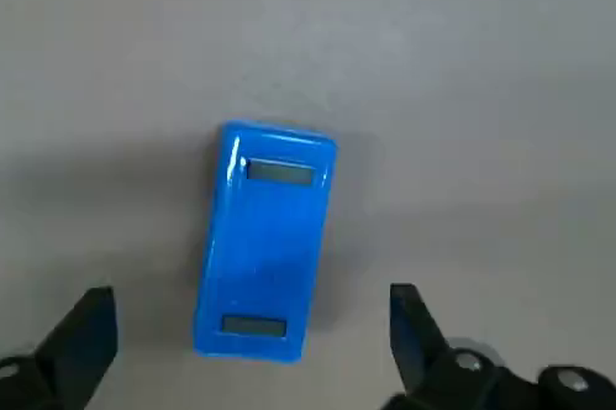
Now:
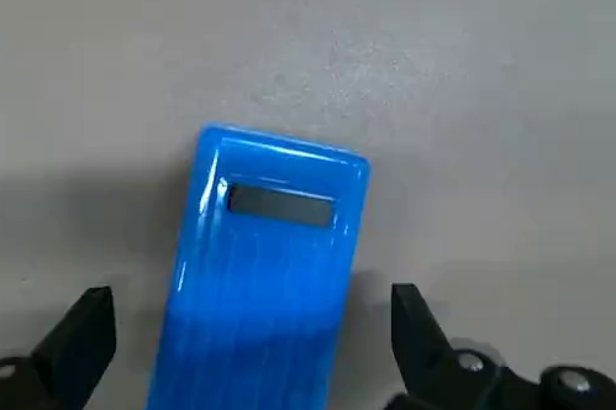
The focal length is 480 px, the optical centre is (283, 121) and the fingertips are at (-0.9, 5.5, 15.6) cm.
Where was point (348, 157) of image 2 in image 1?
[322, 139]
